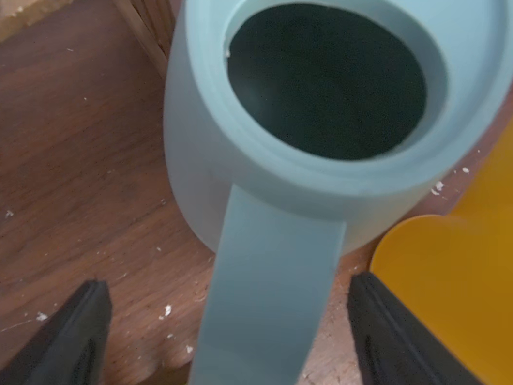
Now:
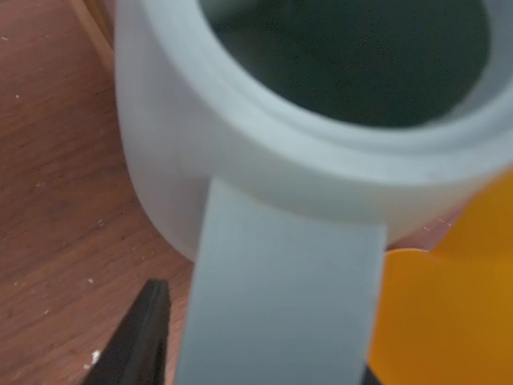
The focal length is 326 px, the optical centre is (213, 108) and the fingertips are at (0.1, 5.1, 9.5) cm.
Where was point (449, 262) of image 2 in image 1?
[464, 220]
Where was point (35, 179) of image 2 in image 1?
[106, 167]
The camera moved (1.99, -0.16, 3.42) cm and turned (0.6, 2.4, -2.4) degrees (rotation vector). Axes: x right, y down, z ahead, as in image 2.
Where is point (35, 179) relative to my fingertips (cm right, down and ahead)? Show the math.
Match in image 1: (106, 167)
Lens distortion: small
Corrected for the turn = (106, 167) rotated by (-0.6, -2.4, 2.4) degrees = (88, 167)
Disparity in x = 88 - 35 = 53 px
Pixels from centre = 88 - 213 = -125 px
Depth = (focal length * move right - pixels from centre * move ahead) / disparity = (326 * 1.99 - (-125) * 3.42) / 53 = (648.74 - (-427.5)) / 53 = 1076.24 / 53 = 20.3 cm
Right of the camera ≈ -11.1 cm
Down from the camera ≈ 4.2 cm
From the fingertips = (right, down, depth) - fingertips = (-11.1, 4.2, 20.3) - (0.1, 5.1, 9.5) = (-11.2, -0.9, 10.8) cm
Would closing now pinch that exact spot? no
